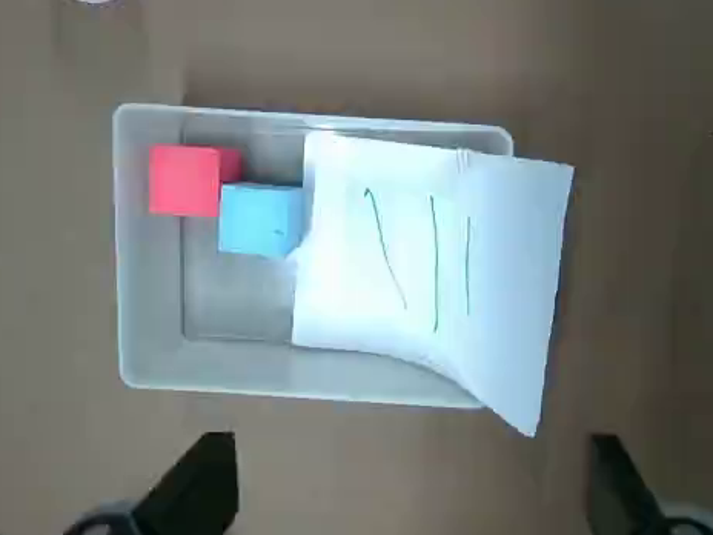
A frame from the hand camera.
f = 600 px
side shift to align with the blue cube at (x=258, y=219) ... Left: 0.165m
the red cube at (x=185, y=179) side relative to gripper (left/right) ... Left
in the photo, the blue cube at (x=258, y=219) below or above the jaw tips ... Above
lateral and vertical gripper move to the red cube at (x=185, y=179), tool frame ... Left: 0.226m, up: 0.066m
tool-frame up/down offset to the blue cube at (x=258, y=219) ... Up: 0.030m
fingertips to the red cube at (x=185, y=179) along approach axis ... 0.370m
